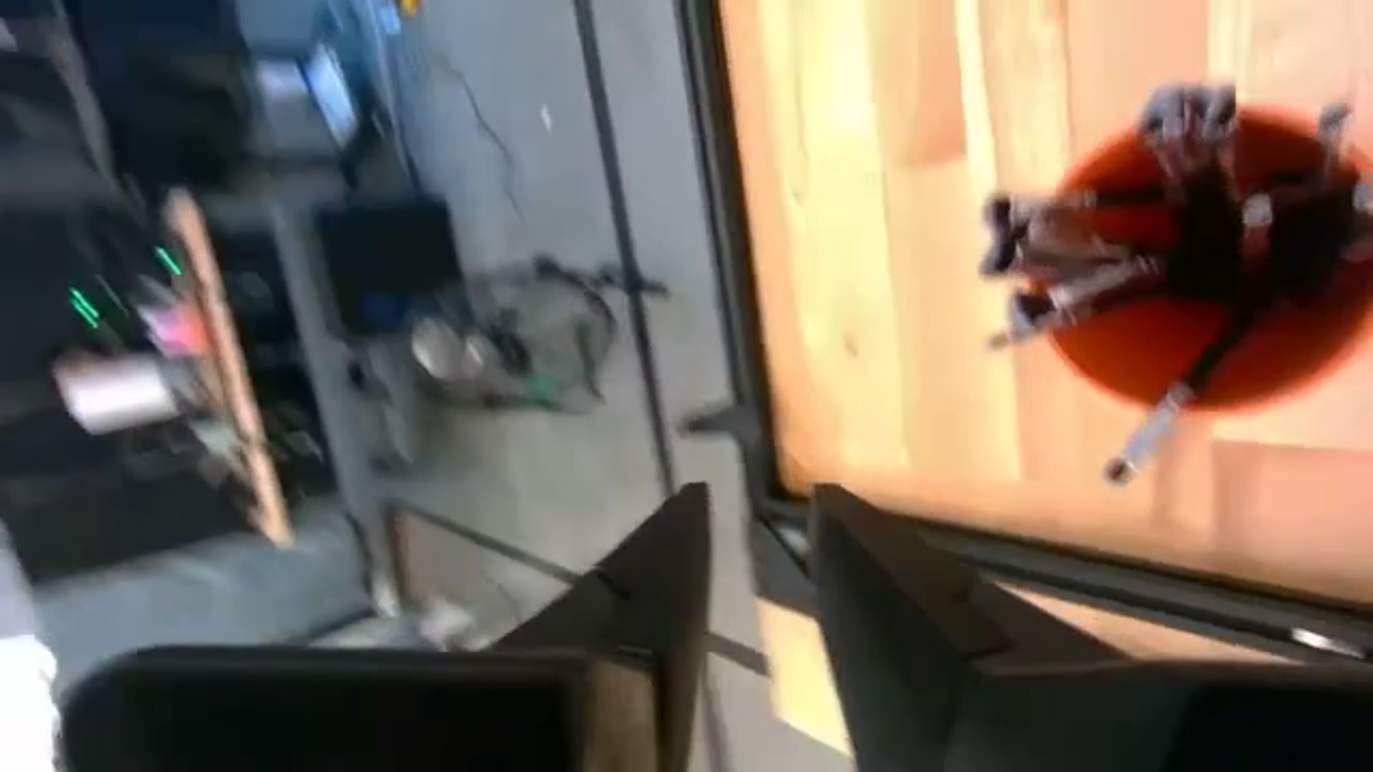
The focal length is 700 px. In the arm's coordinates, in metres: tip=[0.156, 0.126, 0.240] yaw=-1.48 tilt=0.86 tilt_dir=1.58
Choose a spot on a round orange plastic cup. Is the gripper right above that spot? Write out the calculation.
Round orange plastic cup: pixel (1202, 322)
Where the gripper would land: (1118, 360)
Gap right in the image ≈ 0.015 m
Gap up in the image ≈ 0.011 m
Image right, in the arm's axes = (cos(yaw), sin(yaw)) = (cos(-1.48), sin(-1.48)) = (0.091, -0.996)
Image up, in the arm's axes = (-sin(yaw), cos(yaw)) = (0.996, 0.091)
Move = gap right · image right + gap up · image up = 0.015 · (0.091, -0.996) + 0.011 · (0.996, 0.091) = (0.012, -0.014) m
Target = tip + move = (0.156, 0.126) + (0.012, -0.014) = (0.168, 0.112) m
Length of the move = √(0.012² + (-0.014)²) = 0.018 m
Lined up (within 0.02 m)? 0.018 < 0.02, so yes
